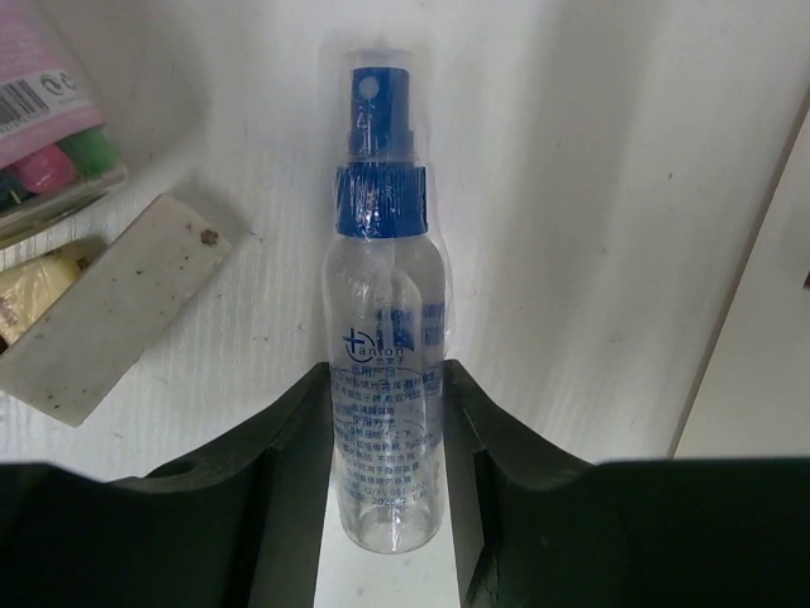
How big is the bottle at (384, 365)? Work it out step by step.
True size ≈ 12.6 cm
Opposite edges: (384, 66), (384, 552)
Size in the image = 552 − 66 = 486 px
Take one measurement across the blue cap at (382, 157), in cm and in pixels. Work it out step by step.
True size ≈ 3.7 cm
Opposite edges: (382, 67), (382, 237)
Size in the image = 237 − 67 = 170 px
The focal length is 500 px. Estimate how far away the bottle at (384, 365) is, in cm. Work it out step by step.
Distance from the camera = focal length × true size ÷ size in the image = 500 × 12.6 ÷ 486 = 13.0 cm
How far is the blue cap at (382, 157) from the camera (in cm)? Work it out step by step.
Distance from the camera = focal length × true size ÷ size in the image = 500 × 3.7 ÷ 170 = 10.9 cm
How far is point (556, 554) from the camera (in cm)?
4.7
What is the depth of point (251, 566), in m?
0.067
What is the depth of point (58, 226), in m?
0.121
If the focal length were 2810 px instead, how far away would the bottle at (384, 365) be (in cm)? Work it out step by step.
Distance from the camera = focal length × true size ÷ size in the image = 2810 × 12.6 ÷ 486 = 72.9 cm
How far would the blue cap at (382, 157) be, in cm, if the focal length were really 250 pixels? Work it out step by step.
Distance from the camera = focal length × true size ÷ size in the image = 250 × 3.7 ÷ 170 = 5.4 cm
